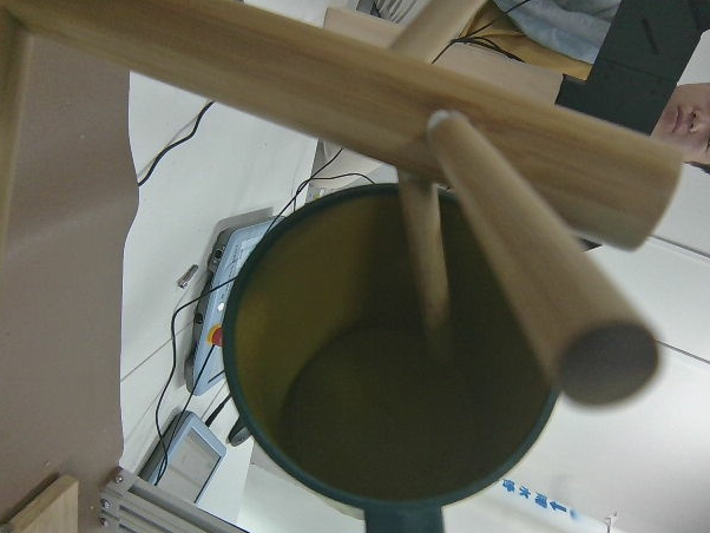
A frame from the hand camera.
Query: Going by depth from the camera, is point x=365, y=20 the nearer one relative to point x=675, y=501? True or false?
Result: true
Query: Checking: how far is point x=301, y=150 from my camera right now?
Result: 103.5 centimeters
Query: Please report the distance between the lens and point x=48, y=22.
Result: 14.2 centimeters
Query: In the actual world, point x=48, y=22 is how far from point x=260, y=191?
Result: 79.4 centimeters
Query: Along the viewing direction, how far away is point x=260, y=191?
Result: 92.9 centimeters
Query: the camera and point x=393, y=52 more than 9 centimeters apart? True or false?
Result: true
